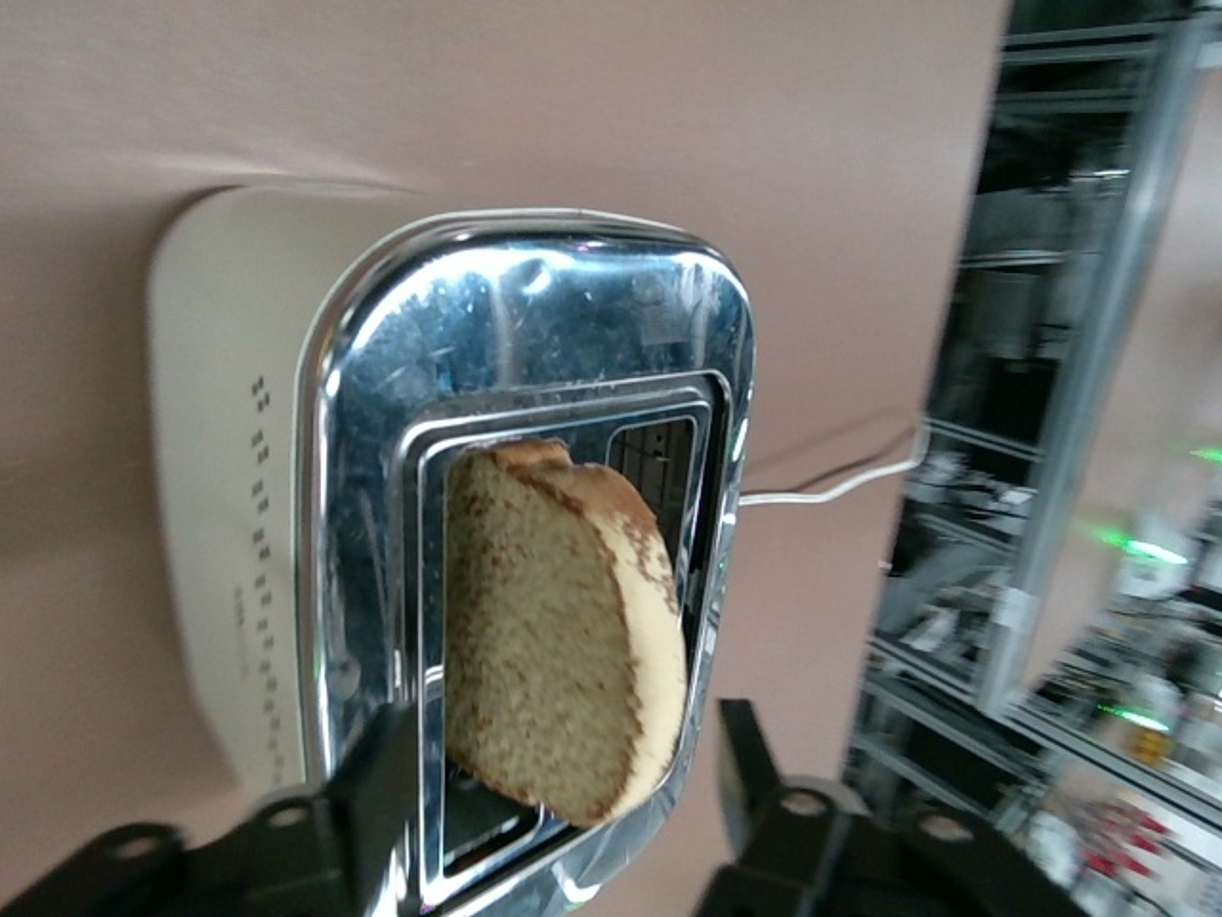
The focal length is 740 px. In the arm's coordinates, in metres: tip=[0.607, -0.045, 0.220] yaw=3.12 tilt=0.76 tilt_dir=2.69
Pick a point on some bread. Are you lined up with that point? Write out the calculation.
Bread: pixel (566, 677)
Going straight down, the gripper lands at: (454, 632)
Gap right in the picture ≈ 0.011 m
Gap up in the picture ≈ -0.001 m
Picture right, in the arm's axes = (cos(yaw), sin(yaw)) = (cos(3.12), sin(3.12)) = (-1.000, 0.022)
Picture up, in the arm's axes = (-sin(yaw), cos(yaw)) = (-0.022, -1.000)
Move = gap right × picture right + gap up × picture up = 0.011 × (-1.000, 0.022) + (-0.001) × (-0.022, -1.000) = (-0.011, 0.001) m
New position = tip + move = (0.607, -0.045) + (-0.011, 0.001) = (0.596, -0.044) m
Distance to move = √((-0.011)² + 0.001²) = 0.011 m
Lined up (within 0.02 m)? 0.011 < 0.02, so yes
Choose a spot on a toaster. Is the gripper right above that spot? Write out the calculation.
Toaster: pixel (350, 335)
Going straight down, the gripper lands at: (454, 632)
Gap right in the picture ≈ -0.018 m
Gap up in the picture ≈ 0.085 m
Picture right, in the arm's axes = (cos(yaw), sin(yaw)) = (cos(3.12), sin(3.12)) = (-1.000, 0.022)
Picture up, in the arm's axes = (-sin(yaw), cos(yaw)) = (-0.022, -1.000)
Move = gap right × picture right + gap up × picture up = -0.018 × (-1.000, 0.022) + 0.085 × (-0.022, -1.000) = (0.016, -0.085) m
New position = tip + move = (0.607, -0.045) + (0.016, -0.085) = (0.623, -0.130) m
Distance to move = √(0.016² + (-0.085)²) = 0.086 m
Lined up (within 0.02 m)? 0.086 ≥ 0.02, so no
